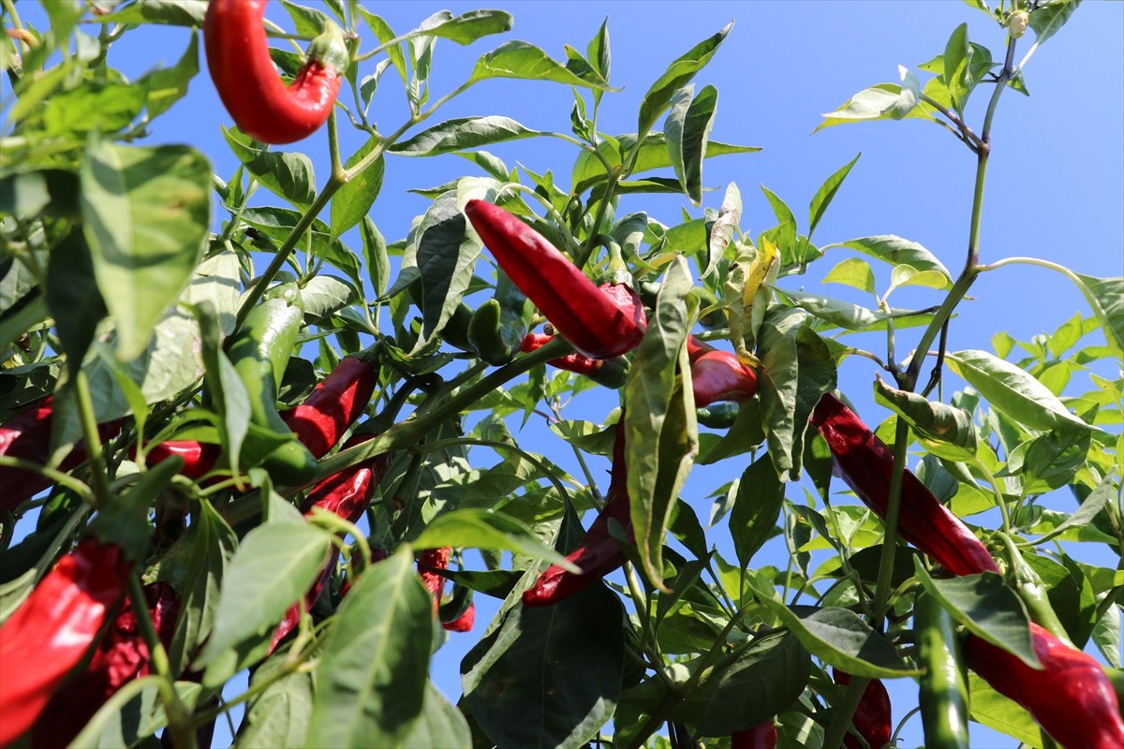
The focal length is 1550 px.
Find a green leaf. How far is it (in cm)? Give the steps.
Position in the image: (659, 418)
Edge pixels: (648, 579), (675, 257)
Apparent size = sqrt((675 - 648)**2 + (579 - 257)**2) = 323 px
True size ~ 12.4 cm
Distance from the camera = focal length * true size / apparent size = 1550 * 12.4 / 323 = 59.5 cm
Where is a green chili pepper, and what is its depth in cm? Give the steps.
Position in the image: (268, 372)
Edge pixels: (265, 293), (283, 482)
Apparent size = sqrt((283 - 265)**2 + (482 - 293)**2) = 190 px
True size ~ 8.2 cm
Distance from the camera = focal length * true size / apparent size = 1550 * 8.2 / 190 = 66.9 cm
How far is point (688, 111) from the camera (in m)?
0.695
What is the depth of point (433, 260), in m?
0.710
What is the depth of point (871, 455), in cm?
72.1
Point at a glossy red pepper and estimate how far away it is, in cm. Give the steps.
Position in the image: (342, 505)
Edge pixels: (270, 651), (373, 434)
Apparent size = sqrt((373 - 270)**2 + (651 - 434)**2) = 240 px
True size ~ 11.4 cm
Distance from the camera = focal length * true size / apparent size = 1550 * 11.4 / 240 = 73.6 cm
